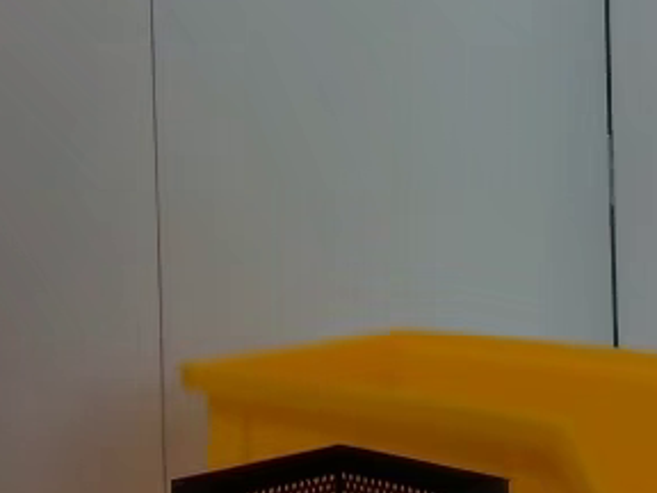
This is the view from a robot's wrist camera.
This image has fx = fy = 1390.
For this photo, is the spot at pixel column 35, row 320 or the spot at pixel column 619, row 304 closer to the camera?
the spot at pixel column 35, row 320
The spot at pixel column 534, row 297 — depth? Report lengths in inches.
roughly 33.8 inches
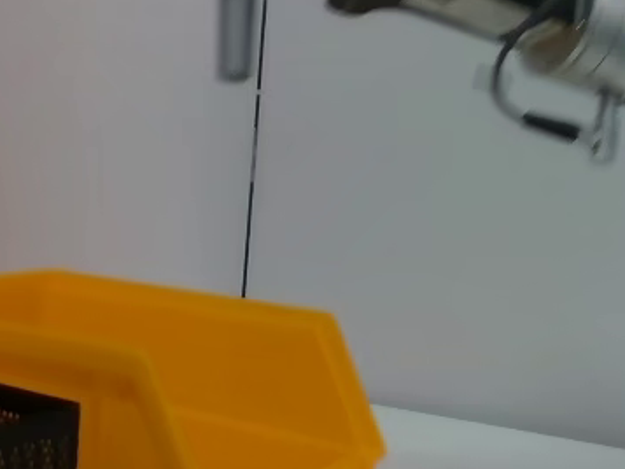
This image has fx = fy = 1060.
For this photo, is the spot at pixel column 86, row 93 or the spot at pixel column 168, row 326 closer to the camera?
the spot at pixel column 168, row 326
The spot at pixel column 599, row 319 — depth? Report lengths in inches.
roughly 30.7 inches
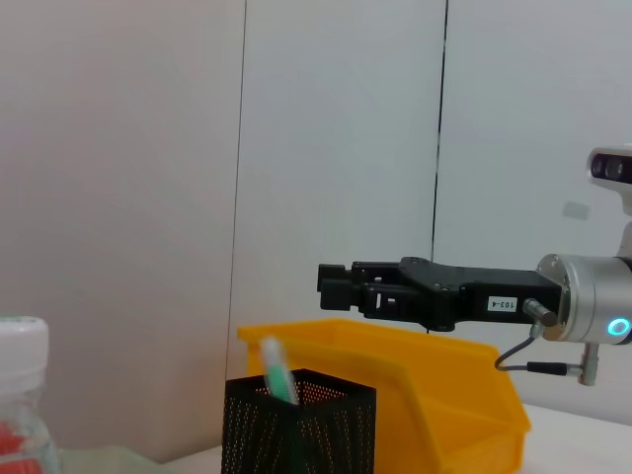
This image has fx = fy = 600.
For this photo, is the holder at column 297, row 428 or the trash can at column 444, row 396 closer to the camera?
the holder
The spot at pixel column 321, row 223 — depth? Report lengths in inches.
roughly 27.7 inches
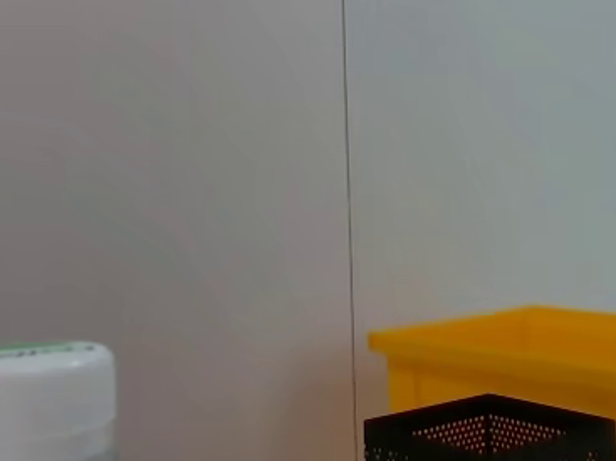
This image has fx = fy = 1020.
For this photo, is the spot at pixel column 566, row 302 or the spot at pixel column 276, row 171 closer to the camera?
the spot at pixel column 276, row 171
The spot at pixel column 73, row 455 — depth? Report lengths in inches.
roughly 7.2 inches
